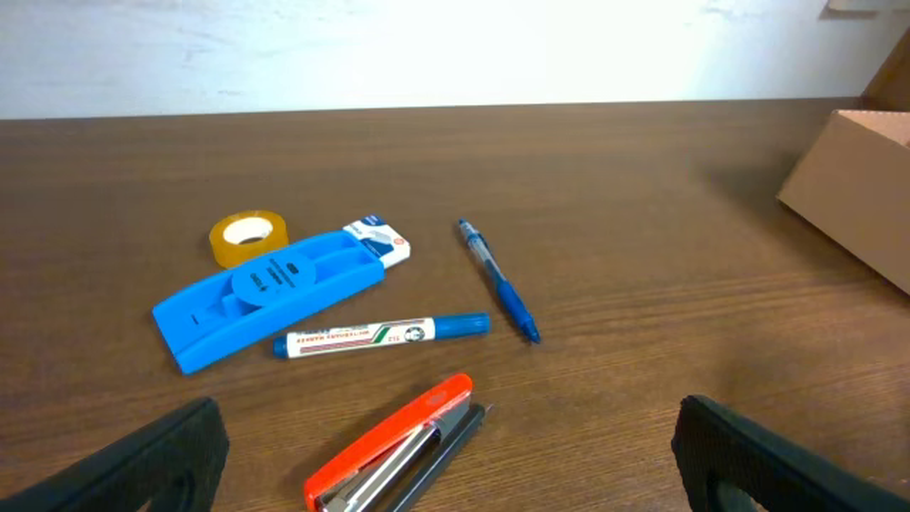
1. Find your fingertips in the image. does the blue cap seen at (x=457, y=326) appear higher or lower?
The blue cap seen at (x=457, y=326) is higher in the image.
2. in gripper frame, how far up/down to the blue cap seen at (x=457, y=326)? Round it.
In the gripper frame, the vertical correction needed to align with the blue cap seen at (x=457, y=326) is 11 centimeters down.
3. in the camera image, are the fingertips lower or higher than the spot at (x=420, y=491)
In the camera image, the fingertips appear higher than the spot at (x=420, y=491).
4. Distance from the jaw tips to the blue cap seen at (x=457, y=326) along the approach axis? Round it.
Roughly 19 centimeters ahead of the tips.
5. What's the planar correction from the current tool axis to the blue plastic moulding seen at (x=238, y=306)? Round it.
Move the gripper 14 centimeters to the left and 8 centimeters down.
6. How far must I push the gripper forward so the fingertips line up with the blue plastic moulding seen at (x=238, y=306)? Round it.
About 18 centimeters, forward only.
